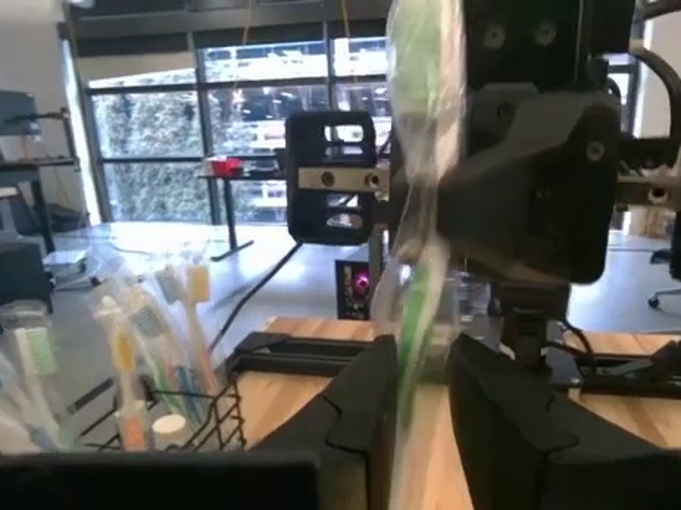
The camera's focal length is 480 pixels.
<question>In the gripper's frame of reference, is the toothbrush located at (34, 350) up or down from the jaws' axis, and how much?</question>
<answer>87 mm down.</answer>
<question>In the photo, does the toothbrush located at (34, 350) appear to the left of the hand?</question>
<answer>Yes.</answer>
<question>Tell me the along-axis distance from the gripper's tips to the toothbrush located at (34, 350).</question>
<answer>151 mm forward.</answer>
